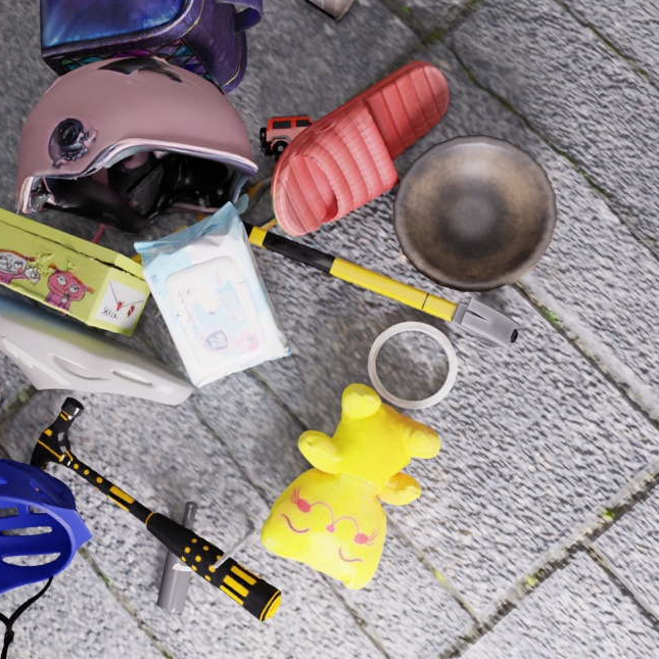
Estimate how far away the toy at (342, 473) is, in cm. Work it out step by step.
Edge pixels: (373, 389), (288, 559)
Actual span across the line of sight ≈ 19.5 cm
Apparent span = sqrt((373 - 288)^2 + (559 - 389)^2) = 190 px
Focal length ≈ 940 px
Depth = focal length * actual span / apparent span = 940 * 19.5 / 190 = 96.5 cm
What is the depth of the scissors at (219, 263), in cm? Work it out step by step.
Edge pixels: (265, 179), (265, 346)
Actual span across the line of sight ≈ 18.7 cm
Apparent span = 346 - 179 = 167 px
Depth = focal length * actual span / apparent span = 940 * 18.7 / 167 = 105.3 cm
